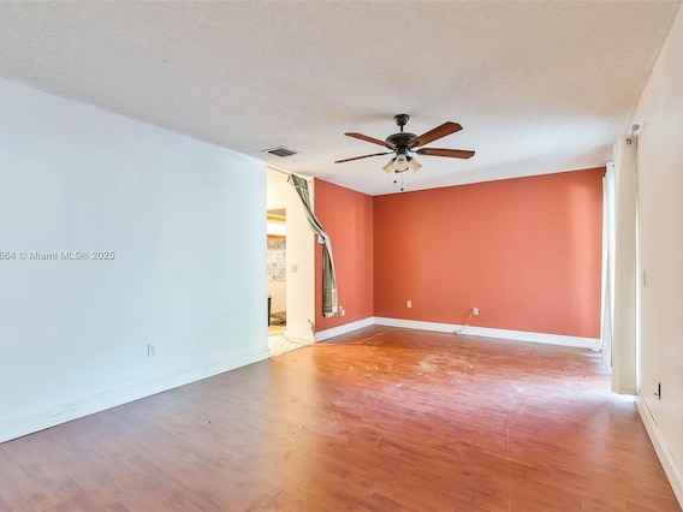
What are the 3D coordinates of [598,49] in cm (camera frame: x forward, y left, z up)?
(215, -157, 126)

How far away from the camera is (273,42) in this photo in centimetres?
210

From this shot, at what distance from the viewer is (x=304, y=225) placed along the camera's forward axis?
18.3 feet

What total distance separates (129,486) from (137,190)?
245 cm

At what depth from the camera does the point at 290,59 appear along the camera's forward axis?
7.45 ft

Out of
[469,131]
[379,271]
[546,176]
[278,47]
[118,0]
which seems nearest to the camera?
[118,0]

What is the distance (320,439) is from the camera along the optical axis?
2.50m

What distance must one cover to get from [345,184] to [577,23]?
13.9 ft

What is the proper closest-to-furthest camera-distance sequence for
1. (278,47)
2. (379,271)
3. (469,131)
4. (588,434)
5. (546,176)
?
1. (278,47)
2. (588,434)
3. (469,131)
4. (546,176)
5. (379,271)

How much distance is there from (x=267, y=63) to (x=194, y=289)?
2477mm

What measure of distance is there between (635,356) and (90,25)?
15.0 ft

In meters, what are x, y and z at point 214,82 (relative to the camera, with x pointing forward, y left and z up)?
(2.58, 0.91, 1.25)

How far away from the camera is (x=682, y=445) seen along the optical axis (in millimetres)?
1849

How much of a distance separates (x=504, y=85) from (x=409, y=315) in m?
4.49

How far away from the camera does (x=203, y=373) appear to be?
12.7 ft

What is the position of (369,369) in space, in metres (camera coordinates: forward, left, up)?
(4.06, -0.33, -1.30)

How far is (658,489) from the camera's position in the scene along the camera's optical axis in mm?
1915

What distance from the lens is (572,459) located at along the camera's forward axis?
221cm

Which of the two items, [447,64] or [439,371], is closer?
[447,64]

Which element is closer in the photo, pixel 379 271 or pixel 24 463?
pixel 24 463

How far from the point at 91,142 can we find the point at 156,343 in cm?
189

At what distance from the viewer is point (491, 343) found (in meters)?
5.25

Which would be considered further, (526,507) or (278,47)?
(278,47)
